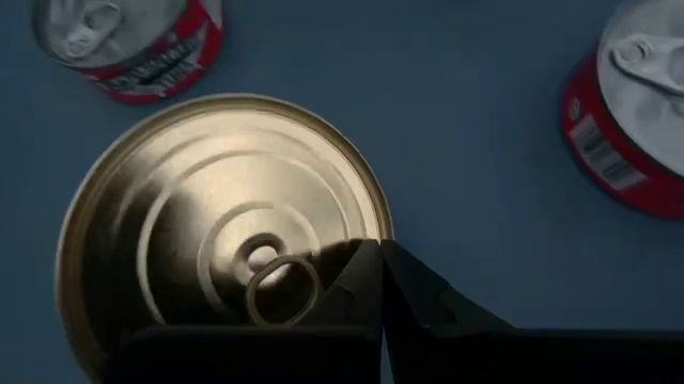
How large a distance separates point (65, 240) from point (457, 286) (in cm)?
14.3

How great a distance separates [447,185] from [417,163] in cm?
1.6

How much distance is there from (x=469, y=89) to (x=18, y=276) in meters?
0.239

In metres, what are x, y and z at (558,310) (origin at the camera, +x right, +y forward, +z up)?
(0.081, 0.130, -0.044)

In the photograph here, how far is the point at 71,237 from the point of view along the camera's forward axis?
0.116 m

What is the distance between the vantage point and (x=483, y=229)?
5.60 inches

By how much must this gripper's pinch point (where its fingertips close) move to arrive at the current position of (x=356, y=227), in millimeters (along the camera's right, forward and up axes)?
(-6, 16, 6)

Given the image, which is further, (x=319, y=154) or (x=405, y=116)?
(x=405, y=116)

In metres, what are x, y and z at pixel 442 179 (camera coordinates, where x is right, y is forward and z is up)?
(0.043, 0.151, 0.006)

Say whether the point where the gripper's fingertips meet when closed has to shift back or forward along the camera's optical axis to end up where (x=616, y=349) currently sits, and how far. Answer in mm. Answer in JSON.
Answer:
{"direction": "back", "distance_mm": 76}

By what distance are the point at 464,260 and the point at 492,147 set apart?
0.052 metres

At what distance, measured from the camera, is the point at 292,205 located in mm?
130

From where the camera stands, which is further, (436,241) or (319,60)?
(319,60)

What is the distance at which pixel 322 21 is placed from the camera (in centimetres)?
18.5

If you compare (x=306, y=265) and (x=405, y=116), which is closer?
(x=306, y=265)

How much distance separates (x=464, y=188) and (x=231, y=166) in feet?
0.317

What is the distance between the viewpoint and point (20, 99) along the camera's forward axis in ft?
0.668

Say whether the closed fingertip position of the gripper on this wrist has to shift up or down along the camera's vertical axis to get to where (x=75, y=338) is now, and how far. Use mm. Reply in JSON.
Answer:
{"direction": "down", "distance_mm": 27}

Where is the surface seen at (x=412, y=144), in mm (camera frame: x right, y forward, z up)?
(31, 157, 23)

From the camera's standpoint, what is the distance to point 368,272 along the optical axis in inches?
3.07

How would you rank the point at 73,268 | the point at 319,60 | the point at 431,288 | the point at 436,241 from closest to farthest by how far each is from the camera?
1. the point at 431,288
2. the point at 73,268
3. the point at 436,241
4. the point at 319,60

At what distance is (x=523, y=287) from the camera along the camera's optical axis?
0.134 meters

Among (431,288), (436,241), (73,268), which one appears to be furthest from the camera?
(436,241)

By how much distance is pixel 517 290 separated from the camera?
5.26 inches

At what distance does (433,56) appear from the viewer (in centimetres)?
16.8

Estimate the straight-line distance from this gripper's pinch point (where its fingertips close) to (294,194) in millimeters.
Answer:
40
